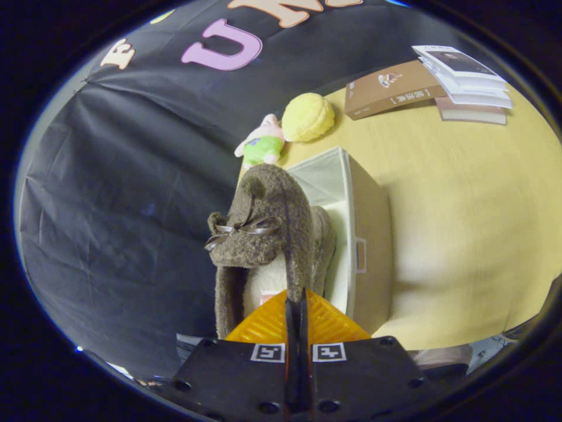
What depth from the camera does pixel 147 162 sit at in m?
0.73

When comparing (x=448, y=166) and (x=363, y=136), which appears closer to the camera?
(x=448, y=166)

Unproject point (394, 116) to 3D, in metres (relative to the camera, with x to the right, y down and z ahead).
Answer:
(0.262, -0.265, 0.346)

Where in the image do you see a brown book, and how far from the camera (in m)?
[391, 88], 0.305 m

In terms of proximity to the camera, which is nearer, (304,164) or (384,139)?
(304,164)

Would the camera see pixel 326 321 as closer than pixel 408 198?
Yes

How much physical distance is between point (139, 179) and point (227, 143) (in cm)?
54.0

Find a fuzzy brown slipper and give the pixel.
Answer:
[266,228]

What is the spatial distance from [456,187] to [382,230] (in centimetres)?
17.0

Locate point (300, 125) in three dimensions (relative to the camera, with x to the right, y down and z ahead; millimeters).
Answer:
(47, -259, 462)

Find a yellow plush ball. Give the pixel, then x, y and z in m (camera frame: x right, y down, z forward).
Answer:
(308,118), at (0.066, -0.278, 0.443)

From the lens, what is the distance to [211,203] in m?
0.97

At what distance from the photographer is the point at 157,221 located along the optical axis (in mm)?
763

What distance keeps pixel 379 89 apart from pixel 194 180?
2.962 feet

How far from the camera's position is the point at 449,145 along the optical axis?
0.24 m

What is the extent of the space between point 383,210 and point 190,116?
1.03m

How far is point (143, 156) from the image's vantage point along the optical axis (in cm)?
70.9

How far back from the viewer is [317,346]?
0.06 meters

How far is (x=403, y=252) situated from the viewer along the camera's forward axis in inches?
10.50

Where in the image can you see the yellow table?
(476, 206)

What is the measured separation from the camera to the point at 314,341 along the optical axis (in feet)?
0.24
